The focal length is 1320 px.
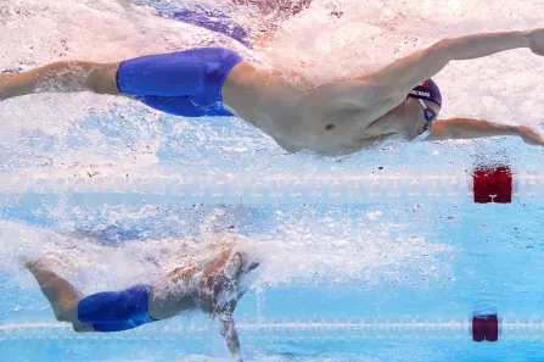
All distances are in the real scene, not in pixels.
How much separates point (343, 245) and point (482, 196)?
152 centimetres

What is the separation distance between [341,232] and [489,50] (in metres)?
4.49

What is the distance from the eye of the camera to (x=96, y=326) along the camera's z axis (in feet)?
29.4

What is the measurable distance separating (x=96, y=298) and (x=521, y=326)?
4.10m

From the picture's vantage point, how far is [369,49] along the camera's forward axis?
6.87m

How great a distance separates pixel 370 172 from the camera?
876cm

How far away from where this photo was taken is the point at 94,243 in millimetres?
9971

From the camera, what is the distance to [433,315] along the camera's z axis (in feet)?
37.0

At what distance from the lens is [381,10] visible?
22.4 feet

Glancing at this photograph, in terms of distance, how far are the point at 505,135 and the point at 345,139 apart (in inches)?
56.2

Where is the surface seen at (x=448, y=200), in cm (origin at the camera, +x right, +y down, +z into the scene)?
(120, 13, 899)

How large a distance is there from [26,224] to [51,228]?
19 cm

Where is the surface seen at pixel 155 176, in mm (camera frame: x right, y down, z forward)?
(-802, -33, 9056)

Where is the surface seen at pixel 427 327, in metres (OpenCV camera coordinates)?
(1.34, 1.25, 11.35)

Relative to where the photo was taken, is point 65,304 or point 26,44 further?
point 65,304

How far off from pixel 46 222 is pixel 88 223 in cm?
30

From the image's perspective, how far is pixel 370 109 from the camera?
6107mm

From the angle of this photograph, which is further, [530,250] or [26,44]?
[530,250]

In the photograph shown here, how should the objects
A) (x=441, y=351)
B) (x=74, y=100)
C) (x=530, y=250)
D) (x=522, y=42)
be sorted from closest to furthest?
1. (x=522, y=42)
2. (x=74, y=100)
3. (x=530, y=250)
4. (x=441, y=351)

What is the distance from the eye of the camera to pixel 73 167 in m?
8.99

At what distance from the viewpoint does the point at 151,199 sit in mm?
9031

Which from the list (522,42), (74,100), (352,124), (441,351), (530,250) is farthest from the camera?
(441,351)

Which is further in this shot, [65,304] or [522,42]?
[65,304]
